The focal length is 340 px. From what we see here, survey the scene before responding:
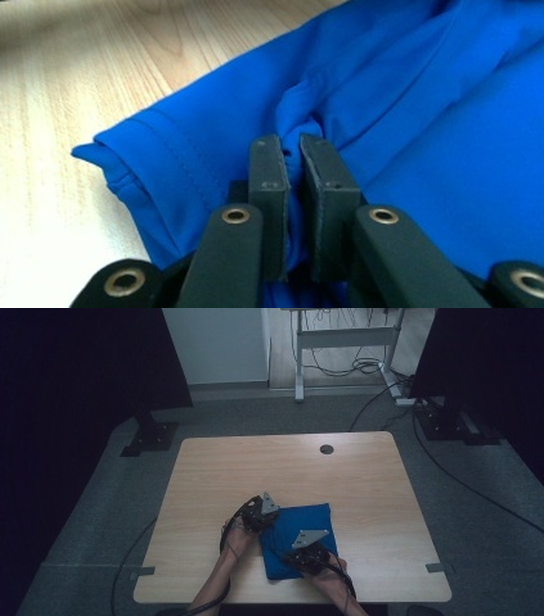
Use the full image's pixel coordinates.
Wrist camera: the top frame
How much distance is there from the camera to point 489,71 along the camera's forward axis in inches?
5.19

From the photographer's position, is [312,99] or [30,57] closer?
[312,99]

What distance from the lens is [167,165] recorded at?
95 millimetres

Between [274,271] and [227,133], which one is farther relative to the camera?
[227,133]

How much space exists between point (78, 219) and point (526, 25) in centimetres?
20.3

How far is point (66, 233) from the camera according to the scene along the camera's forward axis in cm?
12.1

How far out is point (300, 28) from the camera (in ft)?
0.53

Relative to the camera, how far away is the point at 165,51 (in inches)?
6.52

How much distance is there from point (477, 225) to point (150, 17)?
0.18 m

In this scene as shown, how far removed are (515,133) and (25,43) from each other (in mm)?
237

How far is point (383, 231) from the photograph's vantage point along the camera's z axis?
65 mm

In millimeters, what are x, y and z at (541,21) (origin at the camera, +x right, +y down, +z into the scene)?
(120, -60, 151)

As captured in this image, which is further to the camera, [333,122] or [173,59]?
[173,59]

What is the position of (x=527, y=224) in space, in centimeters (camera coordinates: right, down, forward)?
(6.9, 1.9, 9.3)

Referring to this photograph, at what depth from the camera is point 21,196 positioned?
0.13 metres

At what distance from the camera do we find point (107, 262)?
11.4cm

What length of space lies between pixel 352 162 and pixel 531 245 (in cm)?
5.0
